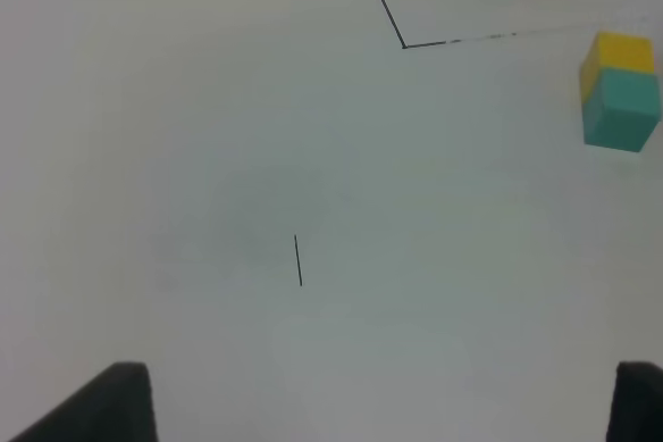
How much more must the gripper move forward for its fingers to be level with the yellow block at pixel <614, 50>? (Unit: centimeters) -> 39.8 cm more.
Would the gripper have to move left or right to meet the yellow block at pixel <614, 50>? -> Pretty sure it's right.
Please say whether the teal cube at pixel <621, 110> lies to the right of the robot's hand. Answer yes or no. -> yes
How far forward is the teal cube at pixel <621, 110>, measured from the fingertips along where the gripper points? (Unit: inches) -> Approx. 13.9 in.
